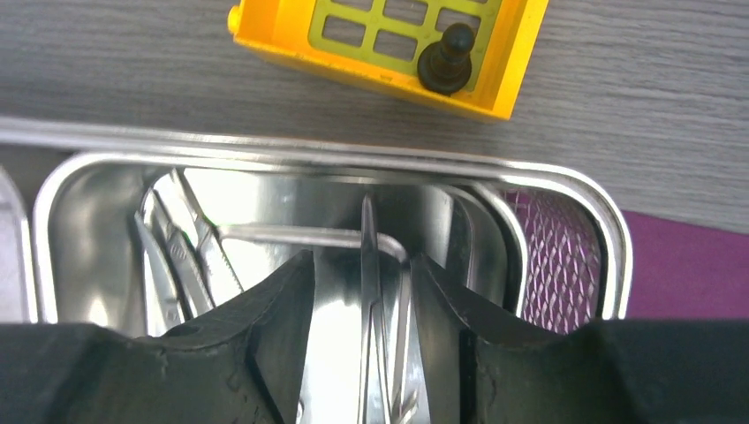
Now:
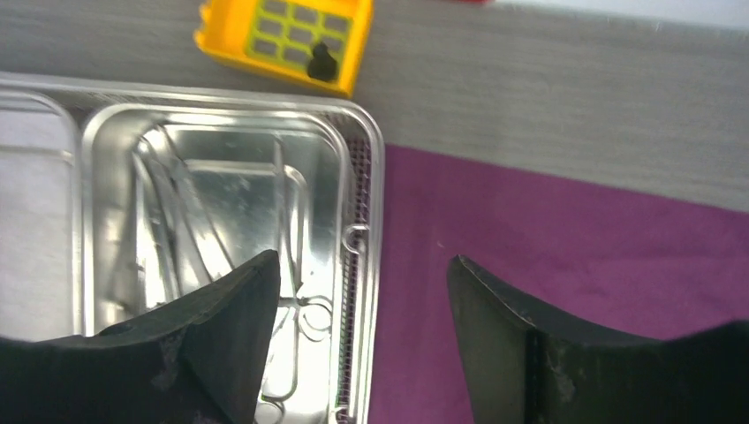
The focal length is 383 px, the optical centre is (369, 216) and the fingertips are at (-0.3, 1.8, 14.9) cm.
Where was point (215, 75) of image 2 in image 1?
[259, 79]
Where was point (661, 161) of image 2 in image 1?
out of view
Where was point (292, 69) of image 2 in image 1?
[394, 72]
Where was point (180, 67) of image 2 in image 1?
[203, 69]
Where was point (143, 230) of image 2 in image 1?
[157, 318]
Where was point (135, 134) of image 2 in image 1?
[134, 188]
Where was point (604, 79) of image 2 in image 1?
out of view
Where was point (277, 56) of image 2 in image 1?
[365, 49]
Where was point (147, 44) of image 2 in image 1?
[149, 32]
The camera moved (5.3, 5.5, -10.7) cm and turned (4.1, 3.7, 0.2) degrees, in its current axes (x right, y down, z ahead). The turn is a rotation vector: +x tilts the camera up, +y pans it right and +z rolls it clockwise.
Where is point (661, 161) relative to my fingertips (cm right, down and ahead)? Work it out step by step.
In image 1: out of view, so can't triangulate
Estimated depth ≈ 27.4 cm
Right of the camera ≈ 21.1 cm
Down from the camera ≈ -4.0 cm
From the fingertips = (right, down, depth) − fingertips = (21.1, -4.0, 27.4) − (-0.3, 1.8, 14.9) = (21.4, -5.8, 12.5) cm
Between the fingers? no
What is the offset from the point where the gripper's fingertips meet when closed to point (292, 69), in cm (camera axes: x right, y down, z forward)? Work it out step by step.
In image 1: (394, 72)
Lens distortion: small
With the camera's turn undone = (394, 72) rotated by (-4.1, -3.7, -0.2) degrees = (368, 103)
Shift in x = 368 − 292 = 76 px
Pixels from centre = 368 − 369 = -1 px
Depth = (focal length × move right − pixels from centre × move ahead) ÷ shift = (383 × 5.3 − (-1) × (-10.7)) ÷ 76 = (2029.9 − 10.7) ÷ 76 = 2019.2 ÷ 76 = 26.6 cm
Right of the camera = (x − centre x) × depth ÷ focal length = (292 − 369) × 26.6 ÷ 383 = -5.3 cm
Down from the camera = (y − centre y) × depth ÷ focal length = (69 − 216) × 26.6 ÷ 383 = -10.2 cm
From the fingertips = (right, down, depth) − fingertips = (-5.3, -10.2, 26.6) − (-0.3, 1.8, 14.9) = (-5.0, -12.0, 11.7) cm
Between the fingers? no
